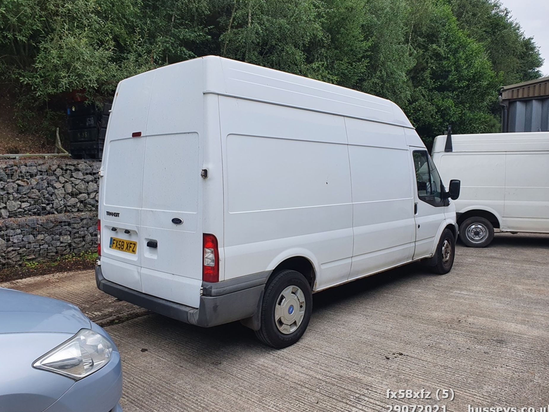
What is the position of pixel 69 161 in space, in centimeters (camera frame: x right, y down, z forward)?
(-366, -80, 745)

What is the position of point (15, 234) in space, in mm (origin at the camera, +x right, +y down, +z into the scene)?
(-4011, 440, 6451)

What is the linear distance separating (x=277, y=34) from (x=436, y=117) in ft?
23.5

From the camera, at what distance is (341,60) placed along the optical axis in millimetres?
12622

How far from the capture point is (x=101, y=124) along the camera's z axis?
8.15 metres

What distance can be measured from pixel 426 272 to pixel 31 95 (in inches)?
350

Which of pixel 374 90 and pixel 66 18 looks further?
pixel 374 90

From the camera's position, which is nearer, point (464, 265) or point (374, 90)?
point (464, 265)

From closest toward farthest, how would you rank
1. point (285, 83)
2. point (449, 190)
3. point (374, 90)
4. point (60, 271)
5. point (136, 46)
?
point (449, 190), point (285, 83), point (60, 271), point (136, 46), point (374, 90)

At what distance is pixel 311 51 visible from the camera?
1199 centimetres

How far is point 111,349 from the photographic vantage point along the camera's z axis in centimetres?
259

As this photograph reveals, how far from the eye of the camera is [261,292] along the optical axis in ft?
12.3

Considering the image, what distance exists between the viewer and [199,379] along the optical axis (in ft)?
11.3

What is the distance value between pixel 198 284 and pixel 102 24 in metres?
6.69

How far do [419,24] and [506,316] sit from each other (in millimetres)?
4998

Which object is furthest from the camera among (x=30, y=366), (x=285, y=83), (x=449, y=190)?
(x=285, y=83)

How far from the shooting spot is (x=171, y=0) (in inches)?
394

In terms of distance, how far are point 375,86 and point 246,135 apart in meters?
10.5

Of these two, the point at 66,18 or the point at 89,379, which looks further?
the point at 66,18

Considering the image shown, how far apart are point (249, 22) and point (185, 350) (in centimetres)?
855

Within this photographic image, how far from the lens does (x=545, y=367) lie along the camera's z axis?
7.62 ft

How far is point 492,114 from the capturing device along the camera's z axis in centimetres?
213

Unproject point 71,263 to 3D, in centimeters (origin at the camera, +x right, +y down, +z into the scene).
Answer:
(-339, 95, 695)
